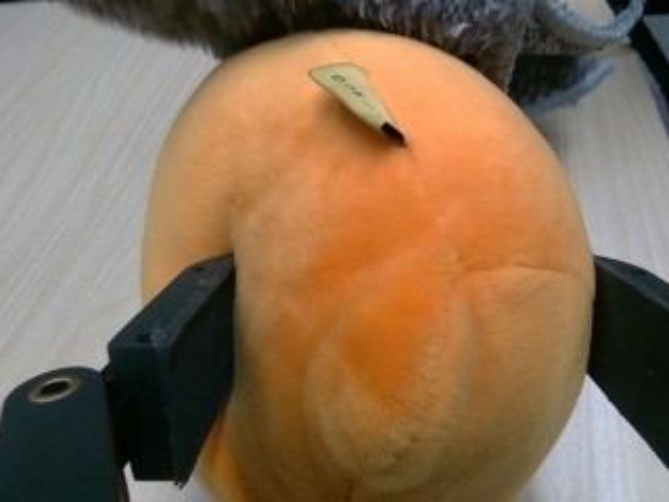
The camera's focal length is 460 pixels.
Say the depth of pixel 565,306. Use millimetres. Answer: about 75 mm
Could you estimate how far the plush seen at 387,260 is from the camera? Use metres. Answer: about 0.073 m
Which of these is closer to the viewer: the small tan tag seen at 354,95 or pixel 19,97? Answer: the small tan tag seen at 354,95
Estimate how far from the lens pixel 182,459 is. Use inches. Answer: about 2.6 in
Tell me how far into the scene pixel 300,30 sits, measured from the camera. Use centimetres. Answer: about 9.3 cm
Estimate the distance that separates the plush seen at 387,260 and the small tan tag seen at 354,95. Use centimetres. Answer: about 2.8 cm
